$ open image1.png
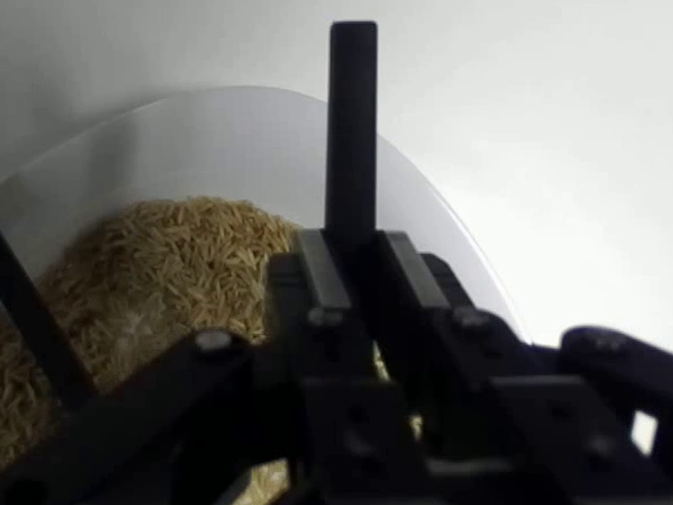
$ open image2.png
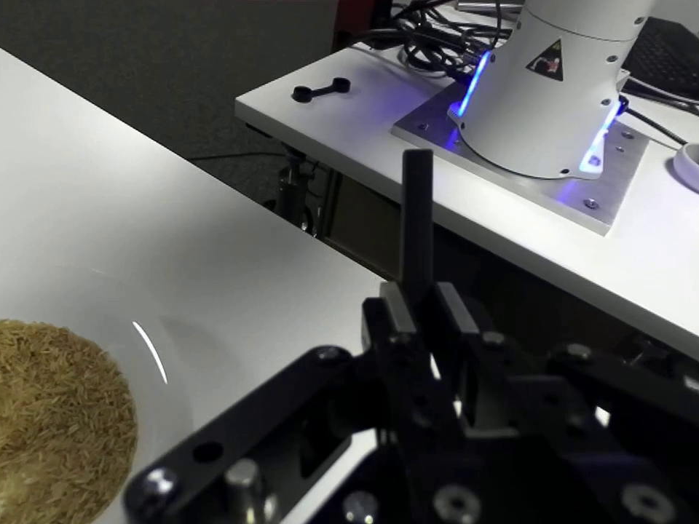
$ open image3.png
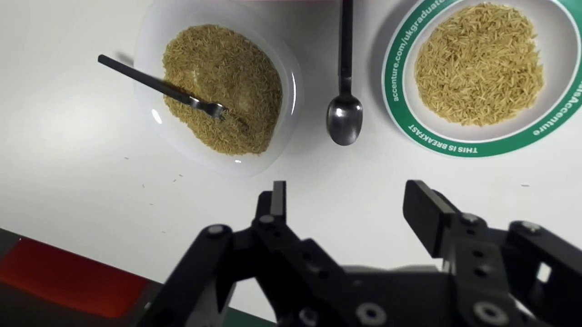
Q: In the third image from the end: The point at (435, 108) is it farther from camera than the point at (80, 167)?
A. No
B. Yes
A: B. Yes
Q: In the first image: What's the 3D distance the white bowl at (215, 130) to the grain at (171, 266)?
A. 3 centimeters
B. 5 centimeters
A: B. 5 centimeters
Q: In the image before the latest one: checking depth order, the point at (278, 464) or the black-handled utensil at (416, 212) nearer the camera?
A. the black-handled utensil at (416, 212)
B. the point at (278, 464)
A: B. the point at (278, 464)
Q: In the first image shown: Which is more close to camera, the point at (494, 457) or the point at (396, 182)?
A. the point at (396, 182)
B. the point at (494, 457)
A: B. the point at (494, 457)
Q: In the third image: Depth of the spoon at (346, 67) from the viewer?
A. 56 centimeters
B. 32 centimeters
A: B. 32 centimeters
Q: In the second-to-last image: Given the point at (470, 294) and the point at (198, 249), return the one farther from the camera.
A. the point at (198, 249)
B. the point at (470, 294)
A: B. the point at (470, 294)
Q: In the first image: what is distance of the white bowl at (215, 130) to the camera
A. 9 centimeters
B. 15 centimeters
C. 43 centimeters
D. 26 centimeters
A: D. 26 centimeters
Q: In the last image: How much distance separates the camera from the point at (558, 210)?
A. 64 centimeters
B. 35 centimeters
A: B. 35 centimeters
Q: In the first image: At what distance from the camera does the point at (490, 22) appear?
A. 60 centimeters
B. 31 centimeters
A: B. 31 centimeters
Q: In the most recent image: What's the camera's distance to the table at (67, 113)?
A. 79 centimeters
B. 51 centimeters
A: B. 51 centimeters
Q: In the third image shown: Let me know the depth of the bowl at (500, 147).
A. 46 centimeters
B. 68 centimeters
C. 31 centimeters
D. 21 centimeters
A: C. 31 centimeters
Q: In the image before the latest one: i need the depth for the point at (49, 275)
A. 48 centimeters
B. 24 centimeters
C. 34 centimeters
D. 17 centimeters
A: C. 34 centimeters
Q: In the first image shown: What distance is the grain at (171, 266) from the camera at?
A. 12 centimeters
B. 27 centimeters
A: B. 27 centimeters
